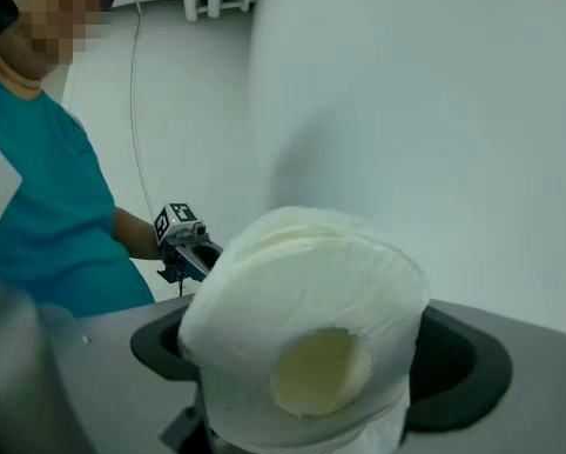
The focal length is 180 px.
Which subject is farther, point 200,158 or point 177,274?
point 200,158

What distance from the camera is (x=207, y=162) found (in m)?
1.160

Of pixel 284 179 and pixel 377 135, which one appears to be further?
pixel 284 179

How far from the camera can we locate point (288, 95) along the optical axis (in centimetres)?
35.0

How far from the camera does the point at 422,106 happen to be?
0.090 m

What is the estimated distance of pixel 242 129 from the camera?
3.822 ft

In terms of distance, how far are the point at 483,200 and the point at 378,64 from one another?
15.6 centimetres

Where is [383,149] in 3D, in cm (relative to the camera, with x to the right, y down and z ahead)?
(9.2, -7.2, 13.8)

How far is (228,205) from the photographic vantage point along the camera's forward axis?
49.59 inches

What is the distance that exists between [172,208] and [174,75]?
131.2 centimetres

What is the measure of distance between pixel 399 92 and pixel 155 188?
139.5cm

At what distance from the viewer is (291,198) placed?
0.407m

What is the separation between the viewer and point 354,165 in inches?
7.24

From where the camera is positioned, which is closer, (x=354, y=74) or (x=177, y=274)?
(x=354, y=74)

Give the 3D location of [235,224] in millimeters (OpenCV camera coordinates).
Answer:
(-346, -19, 1301)

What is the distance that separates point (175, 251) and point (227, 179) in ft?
3.307

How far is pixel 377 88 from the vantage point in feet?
0.414
